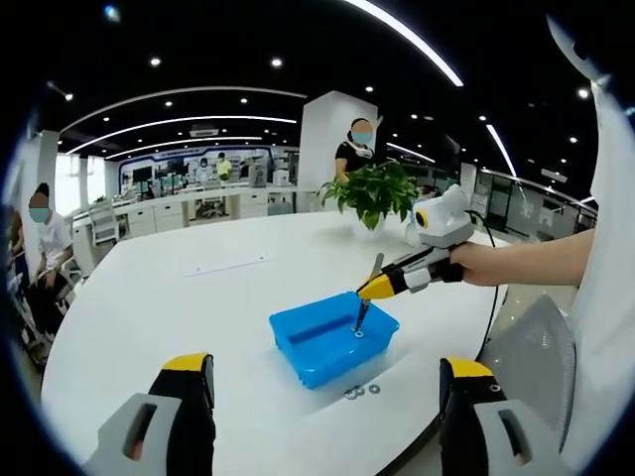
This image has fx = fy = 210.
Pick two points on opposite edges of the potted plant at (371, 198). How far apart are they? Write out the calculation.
True size ~ 23.7 cm
Edges: (360, 169), (382, 226)
Size in the image = sqrt((382 - 360)**2 + (226 - 169)**2) = 61 px
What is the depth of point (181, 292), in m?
0.402
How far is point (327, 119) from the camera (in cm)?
268.8
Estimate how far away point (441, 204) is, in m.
0.238
